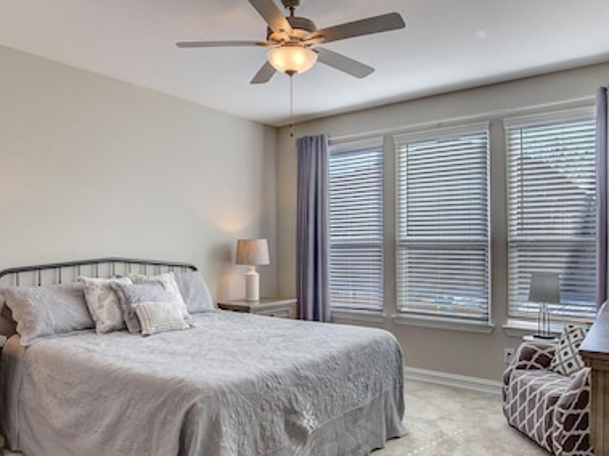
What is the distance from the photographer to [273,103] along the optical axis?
17.1 ft

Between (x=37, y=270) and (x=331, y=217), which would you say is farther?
(x=331, y=217)

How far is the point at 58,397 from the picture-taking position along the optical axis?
2.85 meters

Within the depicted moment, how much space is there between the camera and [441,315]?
5.03 m

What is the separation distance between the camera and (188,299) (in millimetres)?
4394

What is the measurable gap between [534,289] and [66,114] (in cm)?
394

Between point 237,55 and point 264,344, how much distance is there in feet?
6.94

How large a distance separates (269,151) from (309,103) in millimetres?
1056

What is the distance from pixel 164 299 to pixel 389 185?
2655 mm

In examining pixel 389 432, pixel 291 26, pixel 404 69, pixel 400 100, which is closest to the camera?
pixel 291 26

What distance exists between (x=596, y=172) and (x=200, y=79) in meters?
3.29

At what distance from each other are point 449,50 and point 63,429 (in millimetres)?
3565

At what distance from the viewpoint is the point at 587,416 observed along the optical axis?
3.13 meters

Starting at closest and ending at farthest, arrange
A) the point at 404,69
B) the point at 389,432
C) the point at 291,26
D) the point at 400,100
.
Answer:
1. the point at 291,26
2. the point at 389,432
3. the point at 404,69
4. the point at 400,100

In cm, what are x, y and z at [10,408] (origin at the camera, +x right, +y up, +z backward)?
(-189, -116, -323)

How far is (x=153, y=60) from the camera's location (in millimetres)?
3930

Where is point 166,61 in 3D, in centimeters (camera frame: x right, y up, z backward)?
(-109, 131, -396)

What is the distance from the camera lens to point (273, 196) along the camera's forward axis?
6188mm

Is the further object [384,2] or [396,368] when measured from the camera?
[396,368]

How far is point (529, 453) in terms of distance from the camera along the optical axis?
11.1 ft

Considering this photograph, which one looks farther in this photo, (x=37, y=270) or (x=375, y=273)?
(x=375, y=273)

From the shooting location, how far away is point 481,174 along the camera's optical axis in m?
4.81

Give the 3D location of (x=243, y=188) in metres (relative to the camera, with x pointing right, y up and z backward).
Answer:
(-0.70, 0.45, -5.78)
